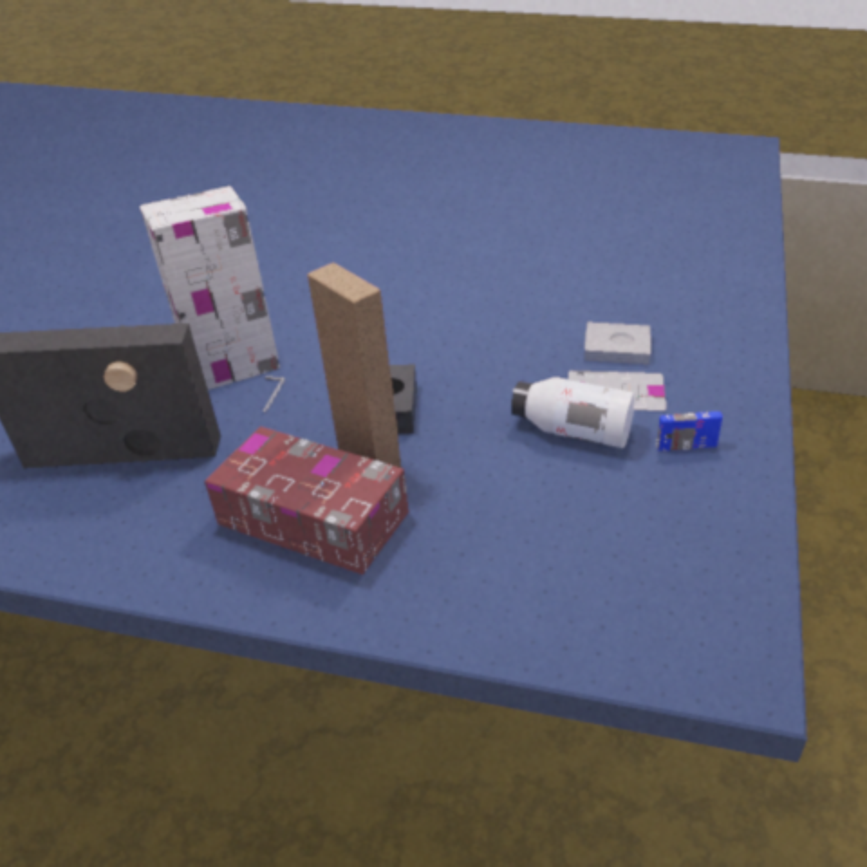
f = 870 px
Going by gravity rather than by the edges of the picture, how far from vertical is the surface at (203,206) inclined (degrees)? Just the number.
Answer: 89
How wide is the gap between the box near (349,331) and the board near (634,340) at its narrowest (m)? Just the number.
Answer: 0.219
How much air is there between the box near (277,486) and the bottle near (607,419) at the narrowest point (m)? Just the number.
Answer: 0.127
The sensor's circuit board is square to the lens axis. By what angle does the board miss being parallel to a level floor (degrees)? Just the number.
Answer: 50
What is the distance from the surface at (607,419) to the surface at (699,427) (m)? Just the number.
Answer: 0.077
